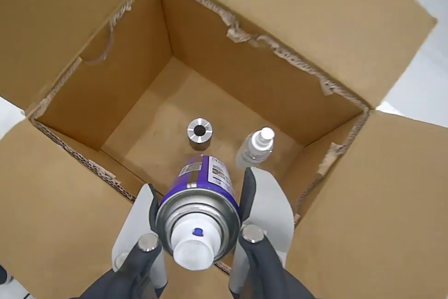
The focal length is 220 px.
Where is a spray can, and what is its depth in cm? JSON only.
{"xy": [198, 222], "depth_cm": 9.5}
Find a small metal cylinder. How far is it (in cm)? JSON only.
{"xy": [200, 130], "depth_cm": 35.4}
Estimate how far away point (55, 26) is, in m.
0.216
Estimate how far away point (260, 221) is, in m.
0.094
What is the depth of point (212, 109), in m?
0.405
